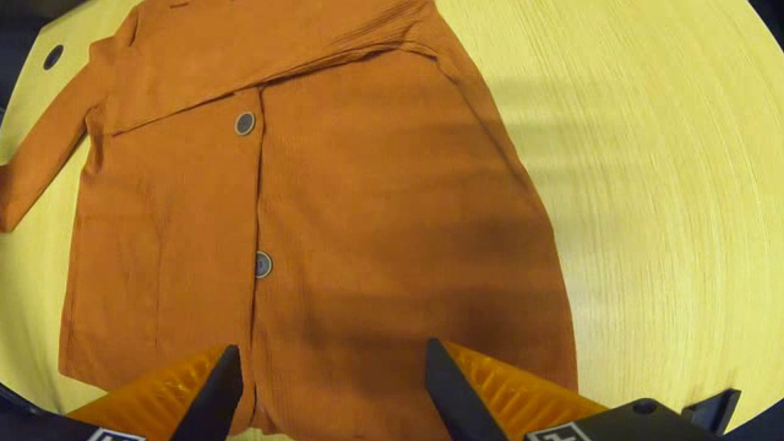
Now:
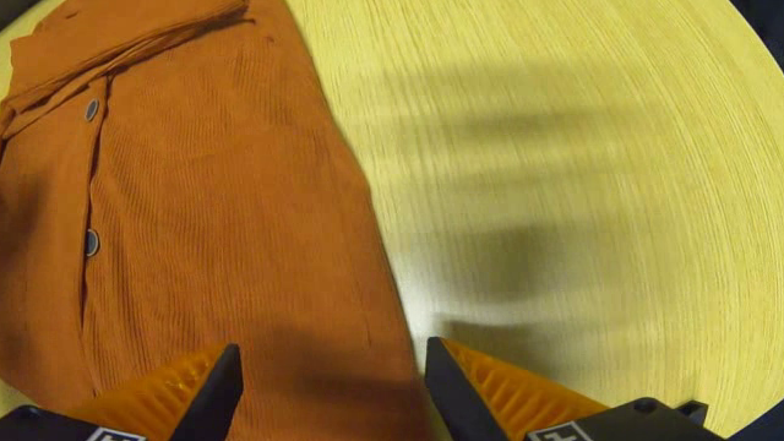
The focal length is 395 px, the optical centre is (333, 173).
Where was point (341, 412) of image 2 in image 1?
hidden
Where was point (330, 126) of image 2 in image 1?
[519, 174]
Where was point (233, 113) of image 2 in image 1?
[425, 149]
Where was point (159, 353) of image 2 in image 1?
[350, 368]
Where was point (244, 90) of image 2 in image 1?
[433, 127]
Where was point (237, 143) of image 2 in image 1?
[432, 180]
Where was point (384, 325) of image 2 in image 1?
[556, 337]
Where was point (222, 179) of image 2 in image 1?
[420, 213]
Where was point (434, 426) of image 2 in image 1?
hidden
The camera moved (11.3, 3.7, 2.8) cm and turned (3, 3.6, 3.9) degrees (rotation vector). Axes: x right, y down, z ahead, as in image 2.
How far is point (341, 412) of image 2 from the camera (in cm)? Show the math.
In image 1: hidden, so can't triangulate
Estimated depth ≈ 16.4 cm
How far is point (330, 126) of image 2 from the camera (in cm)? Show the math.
In image 1: (519, 174)
Lens distortion: too large to triangulate
Estimated depth ≈ 22.9 cm
